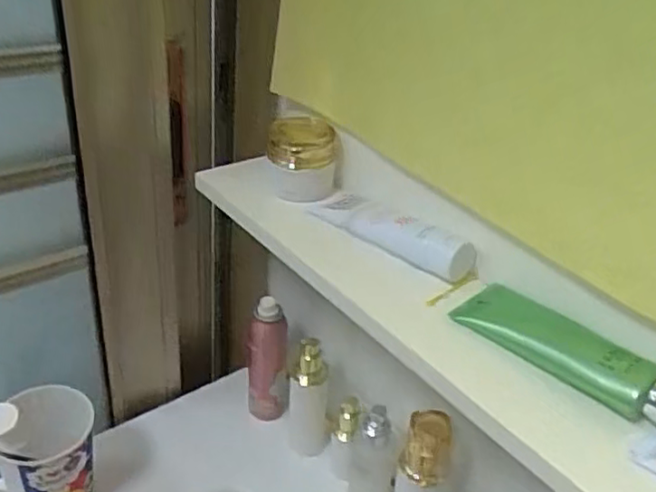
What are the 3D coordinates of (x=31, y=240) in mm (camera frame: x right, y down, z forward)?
(-278, -6, 599)

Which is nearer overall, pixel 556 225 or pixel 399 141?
pixel 399 141

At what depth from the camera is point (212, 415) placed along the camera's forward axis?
2.530 ft

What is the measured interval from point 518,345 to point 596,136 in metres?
0.24

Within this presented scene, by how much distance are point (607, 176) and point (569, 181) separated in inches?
1.36

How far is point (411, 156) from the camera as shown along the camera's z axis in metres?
0.63

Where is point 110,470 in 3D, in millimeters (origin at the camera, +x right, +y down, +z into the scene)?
(-238, 247, 702)

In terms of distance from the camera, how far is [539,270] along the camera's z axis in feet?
1.54

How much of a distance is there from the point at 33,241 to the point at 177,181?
0.15m

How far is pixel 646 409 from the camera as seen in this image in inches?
14.98

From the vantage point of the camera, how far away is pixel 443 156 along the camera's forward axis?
61.7cm

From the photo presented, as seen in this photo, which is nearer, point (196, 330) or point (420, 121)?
point (420, 121)

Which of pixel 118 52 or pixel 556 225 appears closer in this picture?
pixel 118 52

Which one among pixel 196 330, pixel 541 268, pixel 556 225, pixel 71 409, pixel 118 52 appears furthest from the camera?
pixel 196 330

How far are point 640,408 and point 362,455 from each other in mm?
298

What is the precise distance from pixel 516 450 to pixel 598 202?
0.36m

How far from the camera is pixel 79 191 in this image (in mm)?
595

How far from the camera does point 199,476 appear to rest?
71.4cm

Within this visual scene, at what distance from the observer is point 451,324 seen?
455 millimetres

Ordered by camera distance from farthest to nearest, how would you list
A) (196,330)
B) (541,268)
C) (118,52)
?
(196,330) > (118,52) > (541,268)

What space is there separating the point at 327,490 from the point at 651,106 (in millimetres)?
503

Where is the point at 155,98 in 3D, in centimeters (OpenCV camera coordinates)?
(-15.8, -13.5, 58.5)

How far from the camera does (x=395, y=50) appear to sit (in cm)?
43.4
